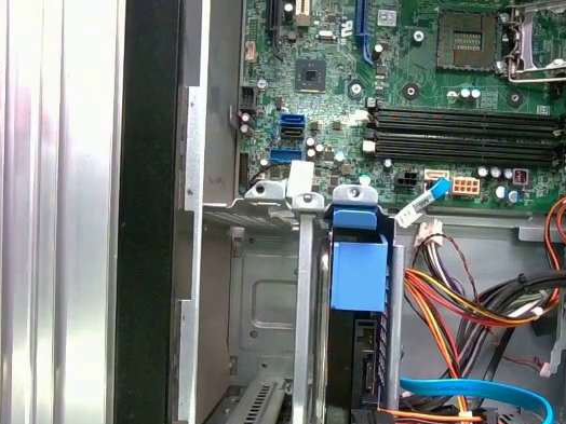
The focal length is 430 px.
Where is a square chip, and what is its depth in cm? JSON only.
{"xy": [466, 32], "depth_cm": 30.4}
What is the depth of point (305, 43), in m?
0.303
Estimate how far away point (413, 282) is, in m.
0.266
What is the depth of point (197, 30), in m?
0.152
